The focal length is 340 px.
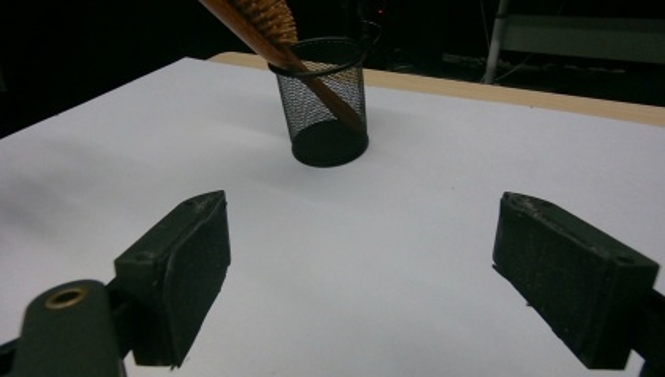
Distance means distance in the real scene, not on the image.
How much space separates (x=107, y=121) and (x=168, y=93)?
0.318ft

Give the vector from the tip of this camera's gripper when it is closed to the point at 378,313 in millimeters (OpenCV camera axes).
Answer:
(21, 73, 104)

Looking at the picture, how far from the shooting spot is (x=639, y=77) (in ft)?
5.331

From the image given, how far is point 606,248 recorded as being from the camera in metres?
0.066

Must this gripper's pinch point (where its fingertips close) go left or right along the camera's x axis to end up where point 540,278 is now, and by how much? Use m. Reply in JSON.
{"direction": "right", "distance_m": 0.040}

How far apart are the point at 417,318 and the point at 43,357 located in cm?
19.7

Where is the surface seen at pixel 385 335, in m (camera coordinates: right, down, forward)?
(0.032, 0.089, 0.205)

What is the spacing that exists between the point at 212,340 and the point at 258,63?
0.542 m

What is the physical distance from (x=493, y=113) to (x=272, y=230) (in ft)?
0.897

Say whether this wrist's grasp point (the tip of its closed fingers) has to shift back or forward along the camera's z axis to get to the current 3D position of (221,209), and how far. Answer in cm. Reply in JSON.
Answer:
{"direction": "back", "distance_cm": 2.5}

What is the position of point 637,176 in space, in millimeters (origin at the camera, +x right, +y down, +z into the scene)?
(253, -9, 280)

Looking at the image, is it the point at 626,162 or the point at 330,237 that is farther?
the point at 626,162

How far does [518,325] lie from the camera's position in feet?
0.655

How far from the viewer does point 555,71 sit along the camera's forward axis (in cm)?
178.0

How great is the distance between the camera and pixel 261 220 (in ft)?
0.957

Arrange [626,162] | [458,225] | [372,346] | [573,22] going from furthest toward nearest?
[573,22] > [626,162] > [458,225] > [372,346]

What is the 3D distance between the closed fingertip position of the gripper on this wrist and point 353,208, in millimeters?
179

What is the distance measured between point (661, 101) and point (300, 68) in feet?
6.113

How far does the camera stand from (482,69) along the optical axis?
6.158 feet

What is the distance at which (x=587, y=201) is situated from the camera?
0.872 feet

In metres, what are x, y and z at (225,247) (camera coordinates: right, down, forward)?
(-0.028, 0.016, 0.089)

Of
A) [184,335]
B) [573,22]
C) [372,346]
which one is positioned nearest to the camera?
[184,335]

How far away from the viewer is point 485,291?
8.60 inches

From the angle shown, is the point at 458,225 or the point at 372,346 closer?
the point at 372,346

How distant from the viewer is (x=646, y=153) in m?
0.300

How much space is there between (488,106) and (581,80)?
1.720 meters
